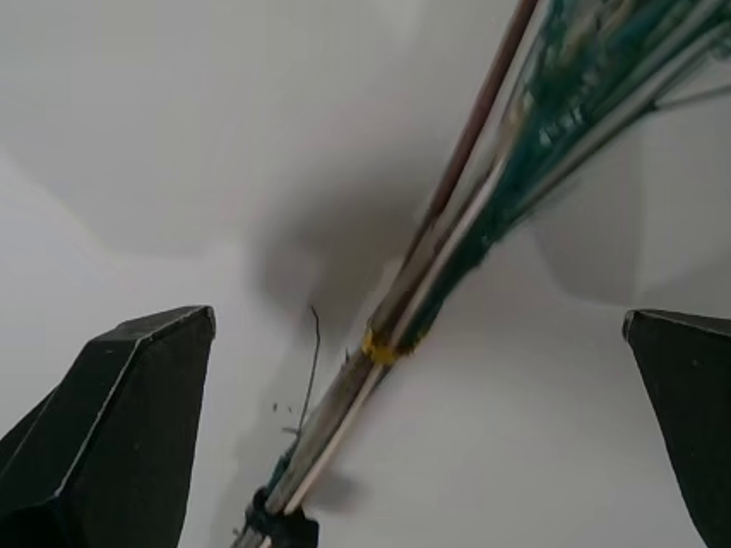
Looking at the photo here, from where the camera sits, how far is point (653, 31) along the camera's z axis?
3.24 inches

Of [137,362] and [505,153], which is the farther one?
[505,153]

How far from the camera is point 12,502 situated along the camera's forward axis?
0.197ft

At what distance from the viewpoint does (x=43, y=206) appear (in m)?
0.124

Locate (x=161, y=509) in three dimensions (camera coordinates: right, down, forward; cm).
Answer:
(-2.4, 2.8, 8.0)

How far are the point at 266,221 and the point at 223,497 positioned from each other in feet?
0.182

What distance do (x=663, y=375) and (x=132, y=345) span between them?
7.2 cm

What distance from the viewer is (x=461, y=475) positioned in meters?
0.126

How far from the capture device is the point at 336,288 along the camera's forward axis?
121 millimetres

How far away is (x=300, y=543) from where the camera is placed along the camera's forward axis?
127 millimetres

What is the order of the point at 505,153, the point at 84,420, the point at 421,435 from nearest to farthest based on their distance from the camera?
the point at 84,420 → the point at 505,153 → the point at 421,435

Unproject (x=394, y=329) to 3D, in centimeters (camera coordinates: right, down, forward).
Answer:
(0.5, 1.0, 11.8)

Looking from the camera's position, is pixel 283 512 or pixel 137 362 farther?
pixel 283 512

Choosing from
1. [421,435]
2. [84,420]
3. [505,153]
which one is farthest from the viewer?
[421,435]

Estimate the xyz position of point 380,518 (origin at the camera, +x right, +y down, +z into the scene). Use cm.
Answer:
(0.3, 4.7, 13.1)

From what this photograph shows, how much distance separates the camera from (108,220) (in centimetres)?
12.3

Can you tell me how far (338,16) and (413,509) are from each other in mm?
90

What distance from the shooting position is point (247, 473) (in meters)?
0.131

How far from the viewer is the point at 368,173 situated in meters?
0.115

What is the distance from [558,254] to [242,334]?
0.059 m

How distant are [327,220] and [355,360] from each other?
0.085 ft

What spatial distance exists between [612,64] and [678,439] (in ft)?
0.168

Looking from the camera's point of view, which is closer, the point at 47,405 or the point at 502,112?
the point at 47,405
